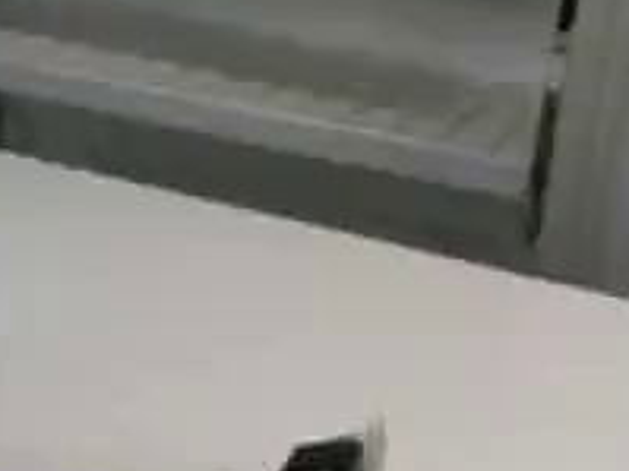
the spot at pixel (399, 333) camera distance: 58 centimeters
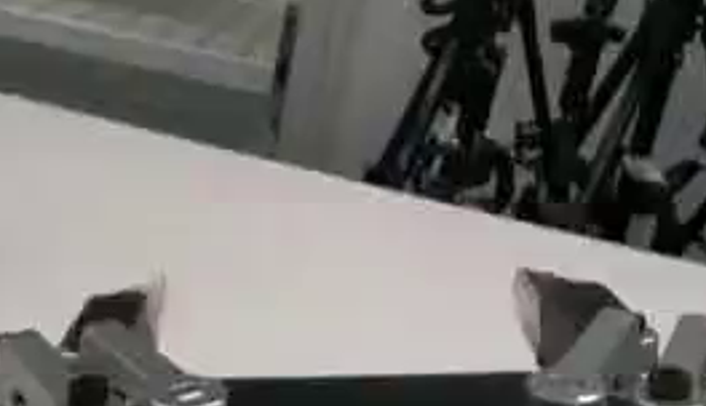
the spot at pixel (389, 356) camera distance: 48 centimeters
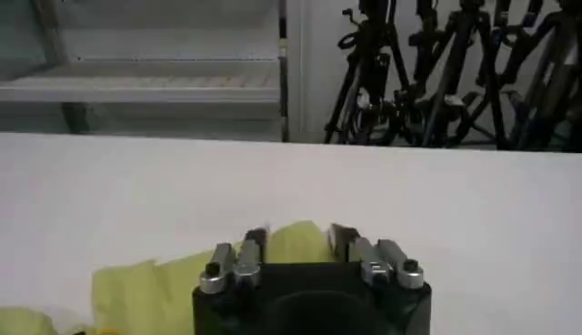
the spot at pixel (315, 75) camera distance: 126 centimeters
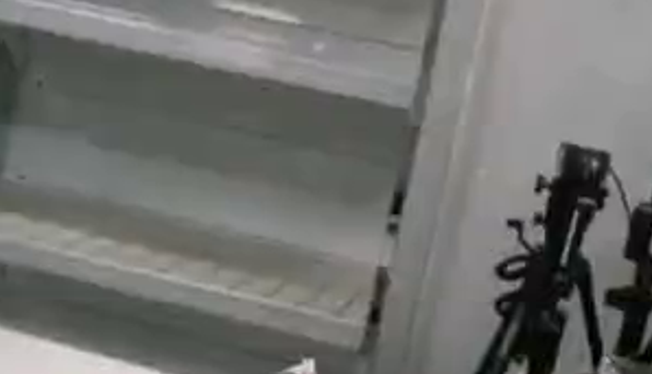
the spot at pixel (20, 357) camera distance: 64 centimeters
